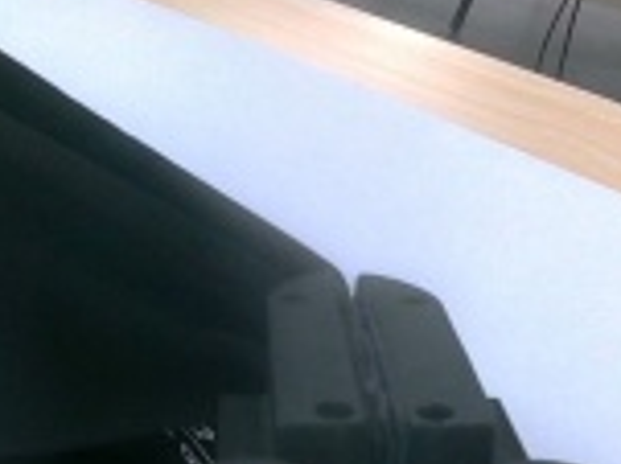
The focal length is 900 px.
(1) distance camera the spot at 339,162
Give it in millimetres. Reply in plain English.
Solution: The estimated depth of the spot at 339,162 from the camera is 377 mm.
(2) Tell me how far into the scene the spot at 561,158 sits, measured from the camera. Give it in millimetres. Reply in plain English.
Solution: The camera depth at the spot at 561,158 is 424 mm.
(3) Give me the range from the camera to the spot at 376,211. Give it in millimetres. Reply in plain English.
Solution: As far as I can tell, the spot at 376,211 is 353 mm from the camera.
(4) Which one's further back, the spot at 322,55 or the spot at 220,305? Reply in plain English.
Solution: From the camera's viewpoint, the farther of the spot at 322,55 and the spot at 220,305 is the spot at 322,55.
(5) How far does the camera sit from the spot at 2,396? Give it in millimetres. Reply in plain English.
Solution: The spot at 2,396 sits 163 mm from the camera.
(6) Q: distance between the spot at 220,305 and the spot at 376,211? Give it in millimetres. Reply in plain English.
Solution: The Euclidean distance from the spot at 220,305 to the spot at 376,211 measures 218 mm.
